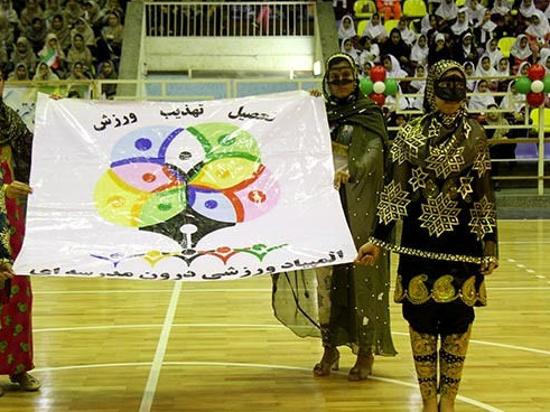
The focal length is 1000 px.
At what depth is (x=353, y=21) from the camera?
16.5m

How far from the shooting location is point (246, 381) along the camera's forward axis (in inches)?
202

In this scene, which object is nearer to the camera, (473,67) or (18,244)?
(18,244)

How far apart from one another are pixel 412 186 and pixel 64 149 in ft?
6.06

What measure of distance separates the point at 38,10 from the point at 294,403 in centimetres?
1219

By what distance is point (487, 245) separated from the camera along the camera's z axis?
4.10 metres

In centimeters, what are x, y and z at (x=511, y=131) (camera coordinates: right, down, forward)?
(330, -104, 1408)

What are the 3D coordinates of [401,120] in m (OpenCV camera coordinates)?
(1.69, -1.14, 13.46)

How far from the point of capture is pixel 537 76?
1279 cm

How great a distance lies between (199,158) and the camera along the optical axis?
5.18 meters

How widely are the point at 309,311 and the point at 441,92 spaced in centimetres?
172

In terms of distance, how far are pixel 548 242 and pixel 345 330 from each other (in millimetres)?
5441

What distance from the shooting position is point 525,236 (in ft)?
34.2

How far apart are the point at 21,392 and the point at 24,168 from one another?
3.63 feet

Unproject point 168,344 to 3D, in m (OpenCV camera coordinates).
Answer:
(-0.64, 0.83, 5.99)

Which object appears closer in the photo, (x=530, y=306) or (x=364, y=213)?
(x=364, y=213)

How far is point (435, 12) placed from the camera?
56.0ft

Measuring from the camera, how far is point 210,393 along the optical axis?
4917 mm

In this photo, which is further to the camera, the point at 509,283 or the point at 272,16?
the point at 272,16

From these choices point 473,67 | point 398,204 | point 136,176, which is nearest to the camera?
point 398,204

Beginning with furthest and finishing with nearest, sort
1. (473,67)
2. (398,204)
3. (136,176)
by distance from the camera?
(473,67)
(136,176)
(398,204)

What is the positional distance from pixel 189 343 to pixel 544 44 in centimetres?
1106

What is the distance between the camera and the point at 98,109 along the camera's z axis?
206 inches
